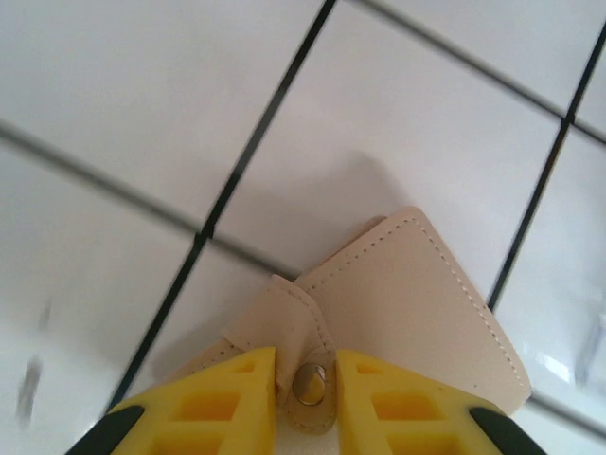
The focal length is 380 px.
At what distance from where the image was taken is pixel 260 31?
0.420 feet

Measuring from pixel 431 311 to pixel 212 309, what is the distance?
70 mm

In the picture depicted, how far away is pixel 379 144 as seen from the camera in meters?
0.131

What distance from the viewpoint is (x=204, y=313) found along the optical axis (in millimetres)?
119

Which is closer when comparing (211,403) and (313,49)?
(211,403)

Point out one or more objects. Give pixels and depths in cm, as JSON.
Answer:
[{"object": "tan stitched bifold card holder", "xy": [398, 313], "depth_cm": 11.7}]

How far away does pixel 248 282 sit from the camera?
12.2 centimetres

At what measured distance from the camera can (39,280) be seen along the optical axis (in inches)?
4.47

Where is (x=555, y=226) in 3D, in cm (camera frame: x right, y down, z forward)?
(9.4, -0.1, 13.8)

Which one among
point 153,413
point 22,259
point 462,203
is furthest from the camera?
point 462,203

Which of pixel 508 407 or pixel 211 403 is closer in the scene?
pixel 211 403

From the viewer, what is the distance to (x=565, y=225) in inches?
5.45

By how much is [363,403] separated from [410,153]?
0.092 m

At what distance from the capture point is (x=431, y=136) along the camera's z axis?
0.134 m

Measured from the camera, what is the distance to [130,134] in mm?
120

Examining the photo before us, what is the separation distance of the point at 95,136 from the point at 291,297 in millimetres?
80

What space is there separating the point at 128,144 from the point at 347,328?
9.1cm

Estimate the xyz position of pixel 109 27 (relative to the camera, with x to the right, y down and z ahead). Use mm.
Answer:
(-63, -66, 121)
